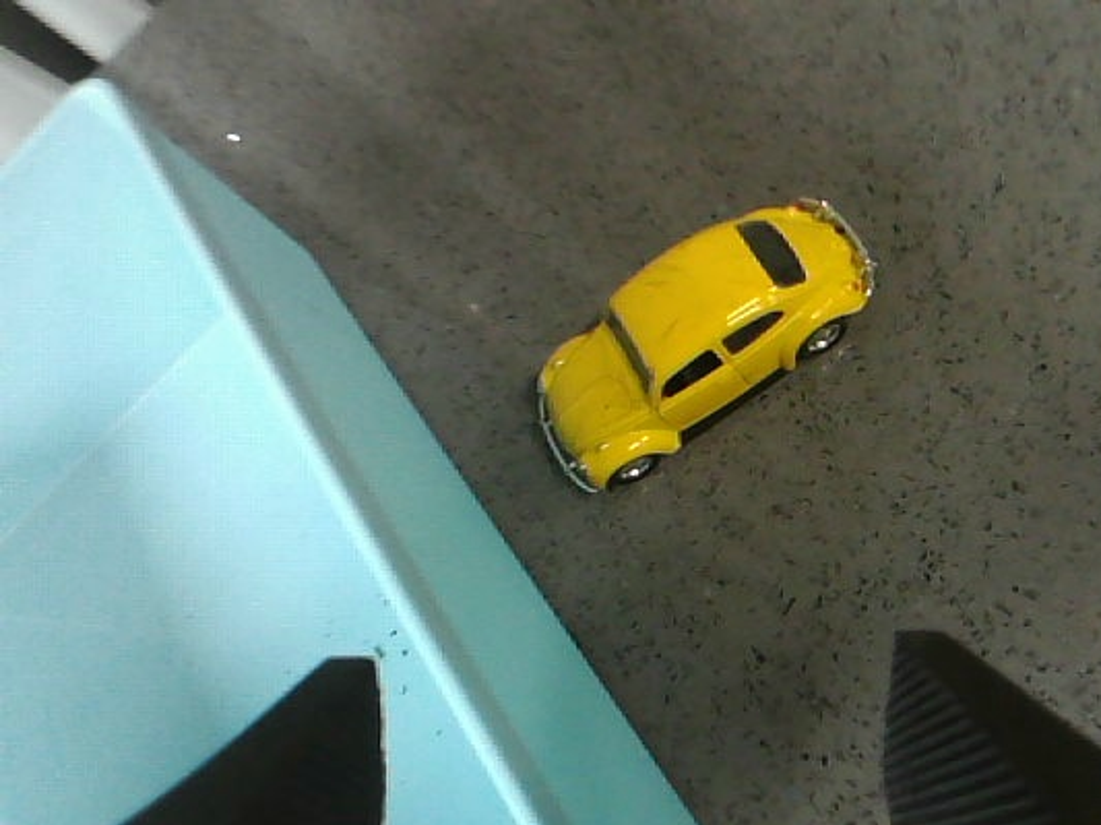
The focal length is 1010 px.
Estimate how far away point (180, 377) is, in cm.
40.6
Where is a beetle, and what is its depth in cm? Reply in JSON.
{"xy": [703, 342], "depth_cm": 28.0}
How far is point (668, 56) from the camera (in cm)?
35.8
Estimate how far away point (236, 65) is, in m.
0.45
